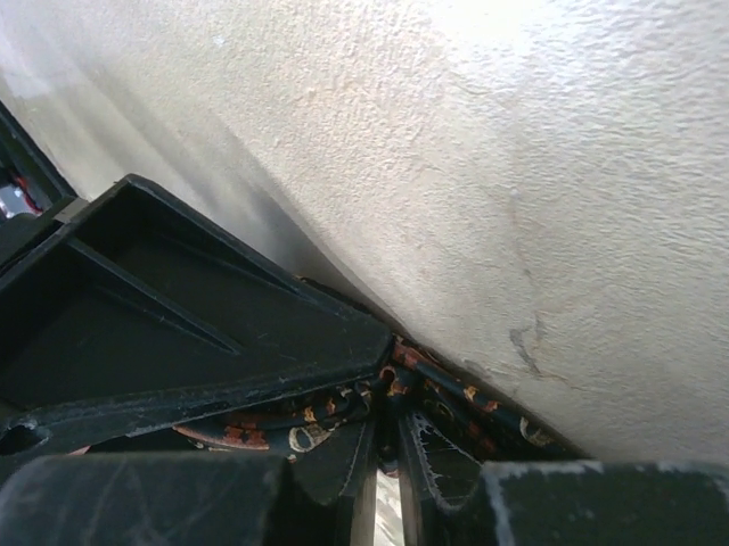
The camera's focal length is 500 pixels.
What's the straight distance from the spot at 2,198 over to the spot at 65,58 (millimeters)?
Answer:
318
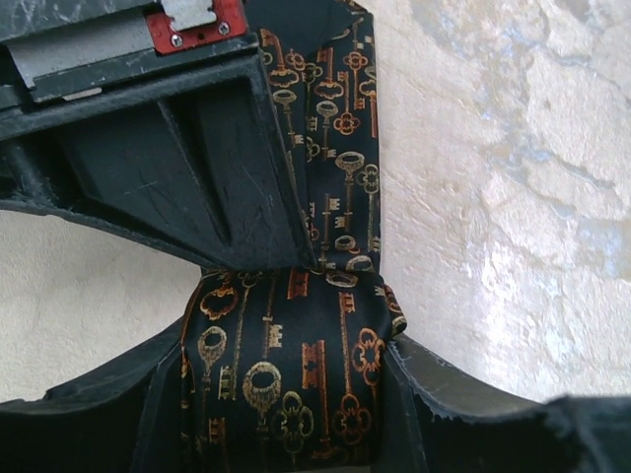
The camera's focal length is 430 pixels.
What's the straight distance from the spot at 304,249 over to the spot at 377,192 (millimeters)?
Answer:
57
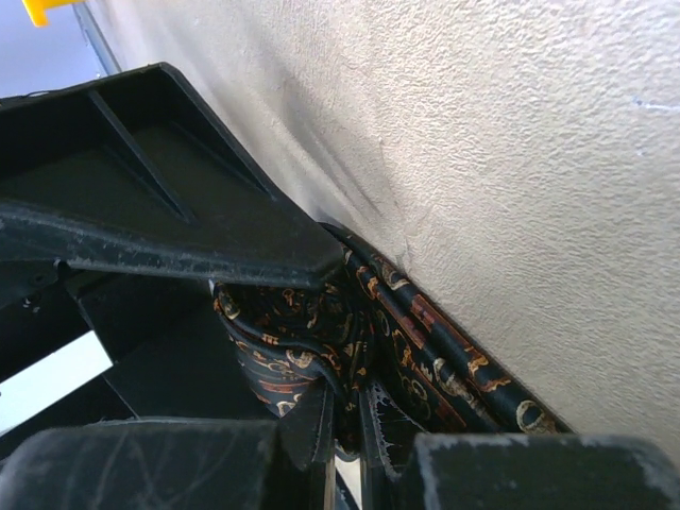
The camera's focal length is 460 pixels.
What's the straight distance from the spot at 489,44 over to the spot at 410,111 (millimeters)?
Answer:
26
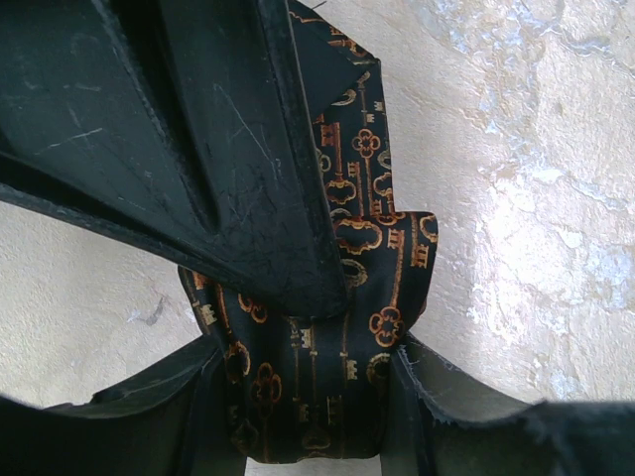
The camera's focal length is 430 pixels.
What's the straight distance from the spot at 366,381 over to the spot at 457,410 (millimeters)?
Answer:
52
